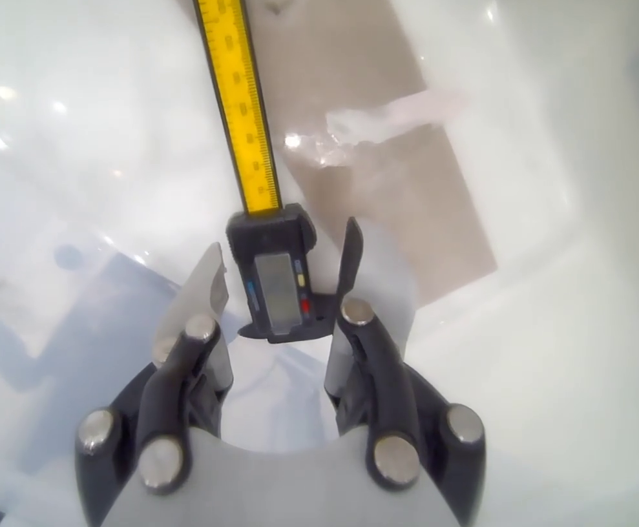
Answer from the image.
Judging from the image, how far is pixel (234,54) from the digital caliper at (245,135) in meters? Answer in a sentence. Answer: My estimate is 0.025 m.
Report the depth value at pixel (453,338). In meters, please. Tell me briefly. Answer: Approximately 0.191 m.
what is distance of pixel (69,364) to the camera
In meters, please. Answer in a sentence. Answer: It's roughly 0.174 m from the lens.
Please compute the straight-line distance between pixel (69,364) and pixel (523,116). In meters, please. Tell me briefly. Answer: Straight line: 0.267 m.
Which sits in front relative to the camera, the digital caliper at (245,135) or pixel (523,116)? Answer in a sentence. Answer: The closer one is the digital caliper at (245,135).
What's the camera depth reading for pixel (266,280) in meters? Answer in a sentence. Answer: It's about 0.122 m away.
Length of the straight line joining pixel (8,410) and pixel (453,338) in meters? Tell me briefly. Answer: Around 0.307 m.
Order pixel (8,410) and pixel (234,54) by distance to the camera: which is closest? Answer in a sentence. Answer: The closer one is pixel (234,54).
